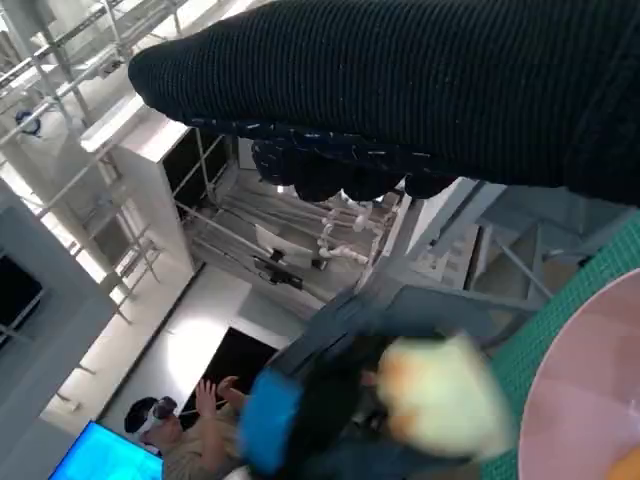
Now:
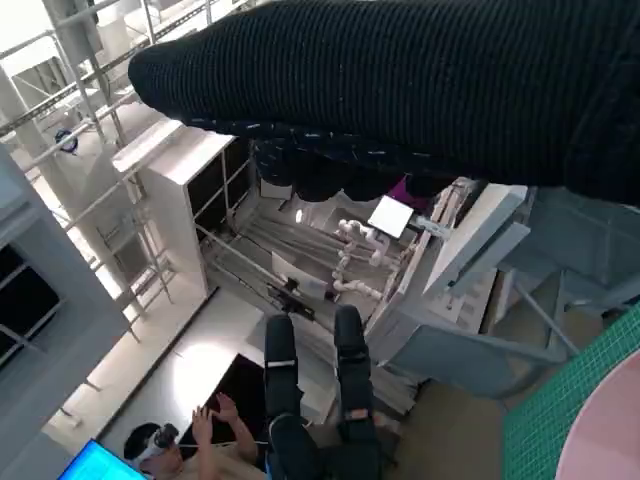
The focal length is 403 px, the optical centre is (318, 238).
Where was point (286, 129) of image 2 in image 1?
on the gripper
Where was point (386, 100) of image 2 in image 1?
on the gripper
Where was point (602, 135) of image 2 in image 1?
on the gripper
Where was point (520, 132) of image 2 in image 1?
on the gripper
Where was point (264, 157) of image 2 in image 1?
on the gripper
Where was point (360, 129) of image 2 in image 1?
on the gripper
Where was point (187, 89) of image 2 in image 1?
on the gripper
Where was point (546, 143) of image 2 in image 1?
on the gripper
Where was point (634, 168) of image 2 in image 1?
on the gripper
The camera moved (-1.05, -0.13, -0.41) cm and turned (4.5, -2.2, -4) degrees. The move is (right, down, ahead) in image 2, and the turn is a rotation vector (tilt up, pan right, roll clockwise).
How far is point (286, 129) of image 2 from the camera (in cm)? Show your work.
Match in image 1: it moves with the camera, so can't triangulate
Depth by eye ≈ 7.7 cm
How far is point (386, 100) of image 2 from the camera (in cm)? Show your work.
Match in image 1: it moves with the camera, so can't triangulate
Depth by eye ≈ 6.7 cm
